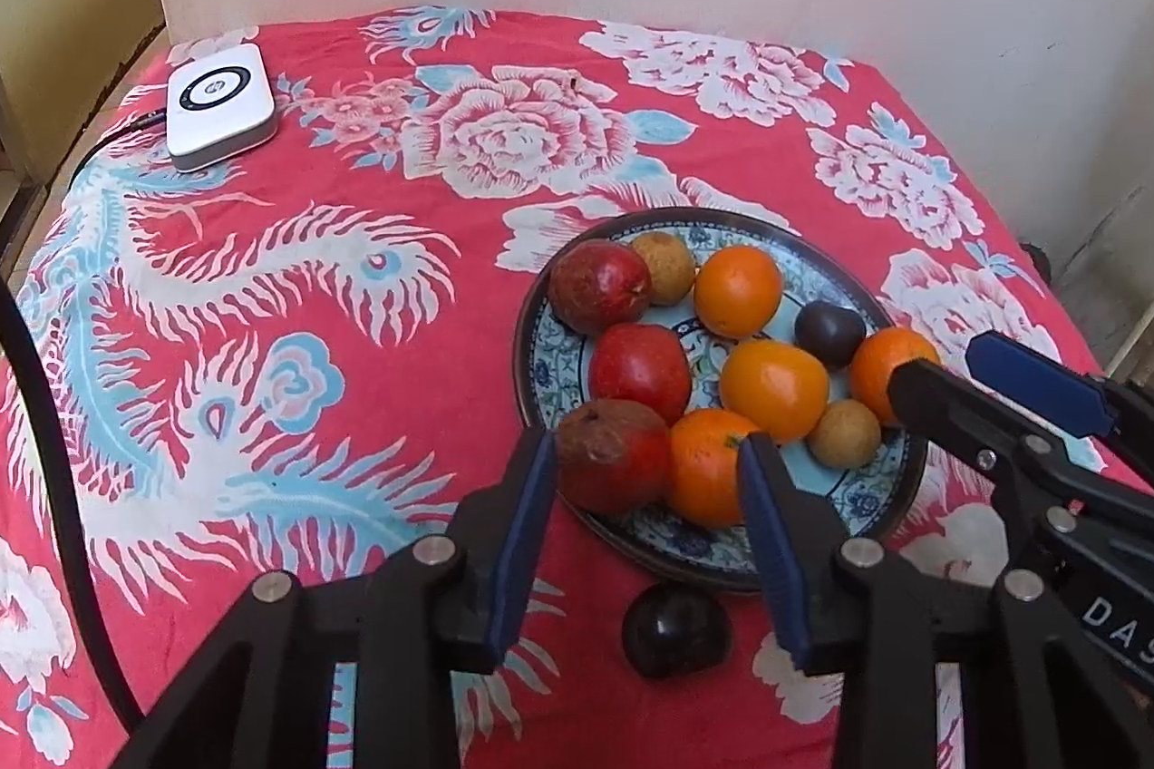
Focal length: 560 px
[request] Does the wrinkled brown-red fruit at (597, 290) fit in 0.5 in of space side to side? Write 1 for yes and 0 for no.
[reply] 0
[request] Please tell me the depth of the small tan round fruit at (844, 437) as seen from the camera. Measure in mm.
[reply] The small tan round fruit at (844, 437) sits about 164 mm away.
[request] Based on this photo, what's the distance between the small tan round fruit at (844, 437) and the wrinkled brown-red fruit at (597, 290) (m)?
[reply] My estimate is 0.090 m.
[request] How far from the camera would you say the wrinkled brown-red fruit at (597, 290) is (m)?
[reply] Estimated at 0.165 m.
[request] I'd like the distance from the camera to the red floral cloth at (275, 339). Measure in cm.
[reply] Estimated at 16.0 cm.
